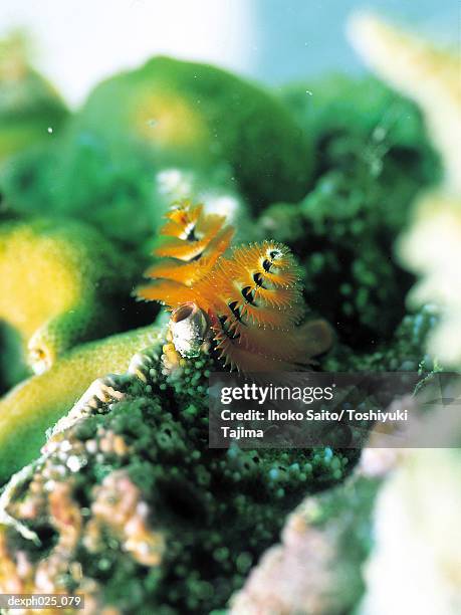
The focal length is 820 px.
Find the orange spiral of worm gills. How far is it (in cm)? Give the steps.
Position in the image: (236, 291)
Edge pixels: (162, 227), (310, 358)
Apparent span = √((310 − 162)² + (358 − 227)²) = 198 px
Actual span ≈ 1.8 cm
Distance from the camera = focal length × actual span ÷ apparent span = 820 × 1.8 ÷ 198 = 7.5 cm
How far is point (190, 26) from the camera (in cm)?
10.4
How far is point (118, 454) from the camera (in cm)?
6.3
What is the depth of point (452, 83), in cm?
5.8
